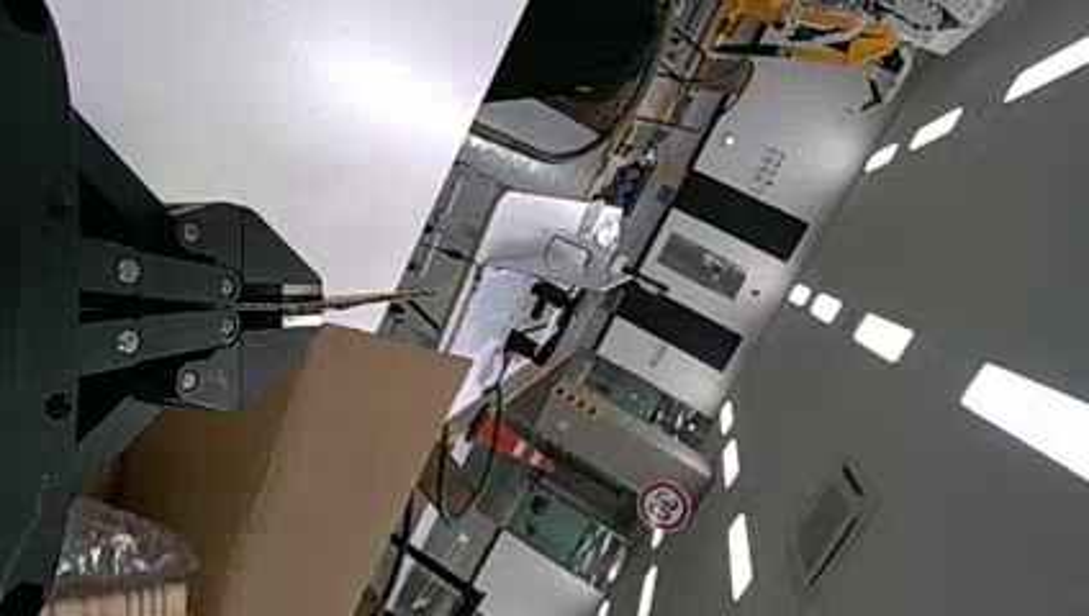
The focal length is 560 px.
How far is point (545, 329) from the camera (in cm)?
142.8
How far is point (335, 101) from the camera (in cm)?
36.7
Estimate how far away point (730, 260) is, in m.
9.989
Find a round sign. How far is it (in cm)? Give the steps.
Location: (663, 496)
Endpoints: (639, 497), (690, 514)
Apparent span = √((690 − 639)² + (514 − 497)²) = 54 px
Real span ≈ 45.4 cm
Depth = focal length × real span / apparent span = 560 × 45.4 / 54 = 470.8 cm
